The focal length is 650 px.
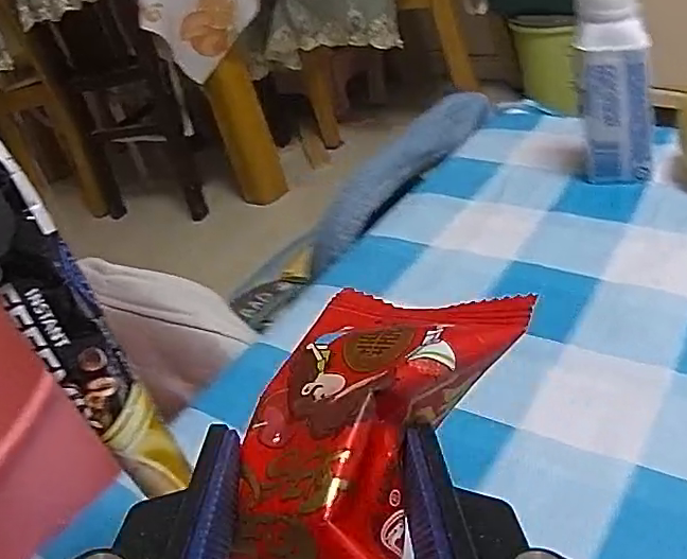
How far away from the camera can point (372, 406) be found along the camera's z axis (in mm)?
118

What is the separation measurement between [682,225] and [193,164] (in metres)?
1.312

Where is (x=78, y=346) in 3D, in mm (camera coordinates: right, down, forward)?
(-60, 15, 140)

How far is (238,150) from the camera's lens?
147.5cm

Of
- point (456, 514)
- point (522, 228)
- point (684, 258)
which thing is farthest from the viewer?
point (522, 228)

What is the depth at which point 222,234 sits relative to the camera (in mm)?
1475

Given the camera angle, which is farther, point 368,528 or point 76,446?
point 76,446

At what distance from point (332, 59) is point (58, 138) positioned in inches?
40.13

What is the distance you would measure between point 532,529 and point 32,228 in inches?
8.00

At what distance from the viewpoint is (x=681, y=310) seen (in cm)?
30.4

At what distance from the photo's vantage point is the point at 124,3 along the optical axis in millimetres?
1250

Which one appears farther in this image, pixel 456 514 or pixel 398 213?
pixel 398 213

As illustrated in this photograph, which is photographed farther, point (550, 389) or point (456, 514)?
point (550, 389)

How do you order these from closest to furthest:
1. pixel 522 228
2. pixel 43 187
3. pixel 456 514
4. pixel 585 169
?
pixel 456 514 → pixel 522 228 → pixel 585 169 → pixel 43 187

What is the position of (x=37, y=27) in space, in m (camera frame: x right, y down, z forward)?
(-0.759, -0.630, 1.414)

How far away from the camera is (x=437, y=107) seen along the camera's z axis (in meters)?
0.532

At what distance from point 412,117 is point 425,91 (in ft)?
0.543

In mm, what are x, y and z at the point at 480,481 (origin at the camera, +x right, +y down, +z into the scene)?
(57, 83, 257)

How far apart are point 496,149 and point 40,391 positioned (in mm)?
373

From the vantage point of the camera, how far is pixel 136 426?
5.68 inches

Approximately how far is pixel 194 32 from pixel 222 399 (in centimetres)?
114.4

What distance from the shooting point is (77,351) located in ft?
0.460

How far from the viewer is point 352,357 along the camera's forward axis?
13.0 centimetres
